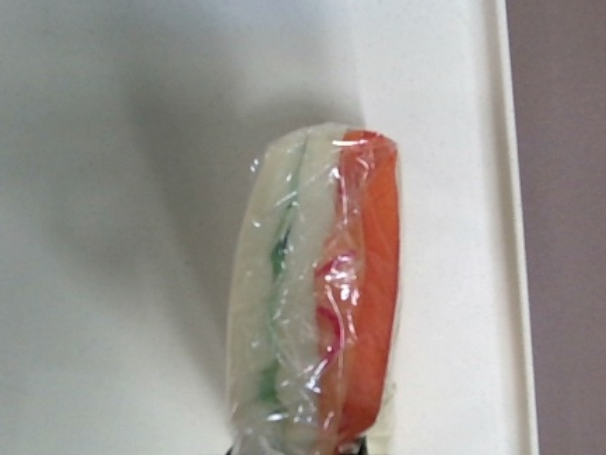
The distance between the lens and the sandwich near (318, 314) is 13.8cm.
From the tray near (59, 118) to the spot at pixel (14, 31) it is 3.2cm.
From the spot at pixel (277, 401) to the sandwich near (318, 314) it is 2.4cm.
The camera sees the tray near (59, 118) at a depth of 20.4cm.
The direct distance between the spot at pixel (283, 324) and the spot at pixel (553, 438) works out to 15.8cm.
